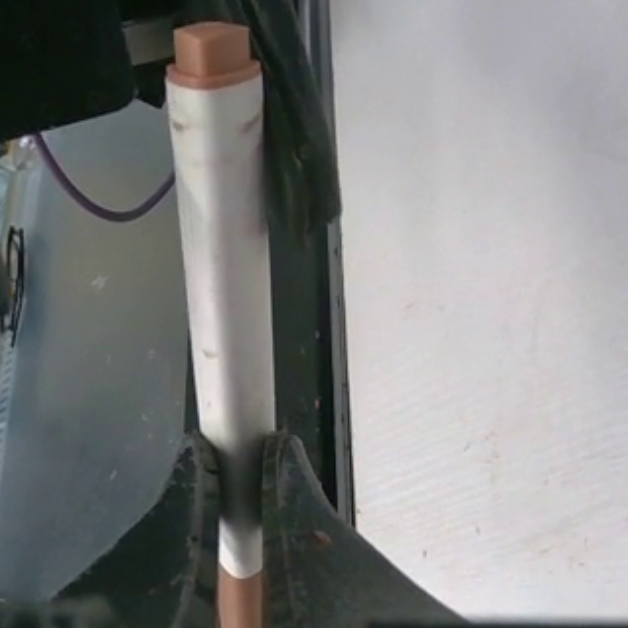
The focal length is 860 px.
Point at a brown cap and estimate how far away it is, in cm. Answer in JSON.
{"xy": [214, 64], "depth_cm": 11.3}
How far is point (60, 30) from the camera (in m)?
0.18
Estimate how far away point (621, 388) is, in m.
0.31
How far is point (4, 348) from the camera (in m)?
0.90
